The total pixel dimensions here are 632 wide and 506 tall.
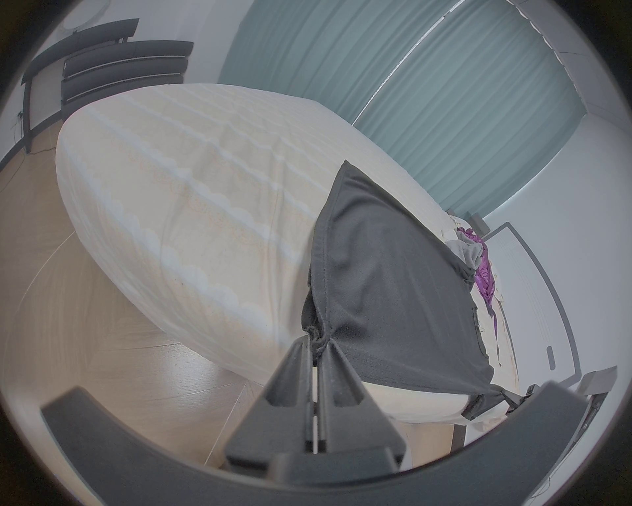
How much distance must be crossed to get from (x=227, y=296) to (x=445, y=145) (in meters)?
1.930

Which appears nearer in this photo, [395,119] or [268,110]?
[268,110]

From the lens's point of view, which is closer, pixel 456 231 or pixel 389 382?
pixel 389 382

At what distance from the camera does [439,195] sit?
1517mm

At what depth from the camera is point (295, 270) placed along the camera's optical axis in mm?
169

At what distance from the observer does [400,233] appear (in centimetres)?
35.0

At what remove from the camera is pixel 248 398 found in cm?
37.5

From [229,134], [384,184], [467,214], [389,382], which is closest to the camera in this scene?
[389,382]

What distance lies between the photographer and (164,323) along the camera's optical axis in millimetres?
204

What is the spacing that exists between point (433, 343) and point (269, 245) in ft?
0.896

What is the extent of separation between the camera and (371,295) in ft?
0.636

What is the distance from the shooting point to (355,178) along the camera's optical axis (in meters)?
0.370

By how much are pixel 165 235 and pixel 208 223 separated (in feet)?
0.137

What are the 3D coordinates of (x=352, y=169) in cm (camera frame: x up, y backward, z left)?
(19.9, -37.7, -8.6)

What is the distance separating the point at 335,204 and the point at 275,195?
10.2 cm

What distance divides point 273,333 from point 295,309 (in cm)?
2.8

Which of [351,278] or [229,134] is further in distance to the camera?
[229,134]

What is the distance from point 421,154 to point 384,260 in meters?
1.679

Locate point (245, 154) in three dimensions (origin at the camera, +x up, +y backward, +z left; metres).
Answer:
(0.147, -0.223, 0.106)

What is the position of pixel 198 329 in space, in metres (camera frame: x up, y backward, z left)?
(-0.080, -0.149, 0.123)

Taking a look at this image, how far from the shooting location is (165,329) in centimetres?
23.5

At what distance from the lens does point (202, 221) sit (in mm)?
141

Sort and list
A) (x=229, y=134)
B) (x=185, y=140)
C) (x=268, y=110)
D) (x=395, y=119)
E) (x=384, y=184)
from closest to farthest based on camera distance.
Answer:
1. (x=185, y=140)
2. (x=229, y=134)
3. (x=268, y=110)
4. (x=384, y=184)
5. (x=395, y=119)
